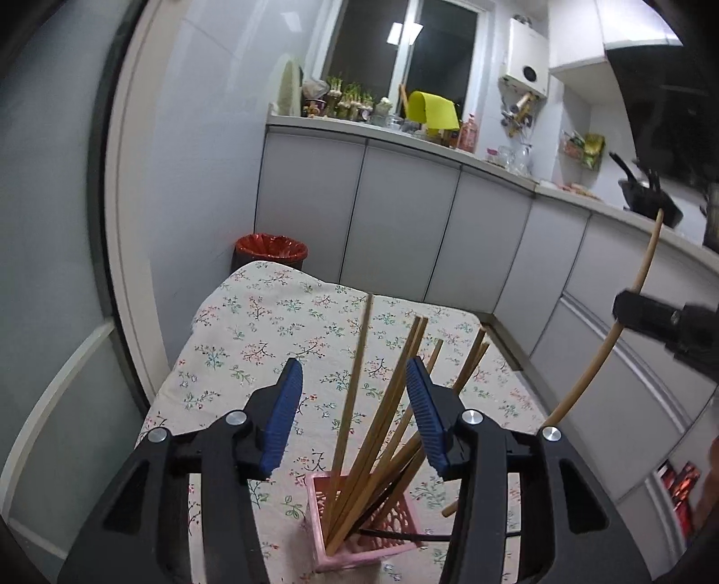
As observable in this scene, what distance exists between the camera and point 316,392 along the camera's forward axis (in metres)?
0.376

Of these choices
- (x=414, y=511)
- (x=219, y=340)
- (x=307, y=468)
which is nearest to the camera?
(x=414, y=511)

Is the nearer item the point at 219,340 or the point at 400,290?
the point at 219,340

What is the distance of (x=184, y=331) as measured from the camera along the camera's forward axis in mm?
614

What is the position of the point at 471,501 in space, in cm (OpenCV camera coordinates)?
(2.5, 4.3, 4.3)

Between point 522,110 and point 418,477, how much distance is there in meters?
1.943

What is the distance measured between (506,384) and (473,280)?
0.848 metres

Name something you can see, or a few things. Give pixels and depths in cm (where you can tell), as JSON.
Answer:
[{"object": "dark stick", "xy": [405, 535]}, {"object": "pink lattice holder", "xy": [359, 526], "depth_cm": 17.3}]

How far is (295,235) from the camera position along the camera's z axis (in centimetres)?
110.6

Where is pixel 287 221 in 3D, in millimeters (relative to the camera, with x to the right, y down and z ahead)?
(-271, -310, 1080)

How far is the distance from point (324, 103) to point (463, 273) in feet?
4.013

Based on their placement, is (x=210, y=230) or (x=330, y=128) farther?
(x=330, y=128)

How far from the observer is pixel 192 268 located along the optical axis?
2.034 feet

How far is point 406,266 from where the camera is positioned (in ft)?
3.881

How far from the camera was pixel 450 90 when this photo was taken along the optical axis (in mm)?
1372

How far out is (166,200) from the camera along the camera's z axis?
0.436 meters

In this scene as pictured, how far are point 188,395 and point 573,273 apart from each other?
114.9cm

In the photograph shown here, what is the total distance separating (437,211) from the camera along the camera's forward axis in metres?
1.074
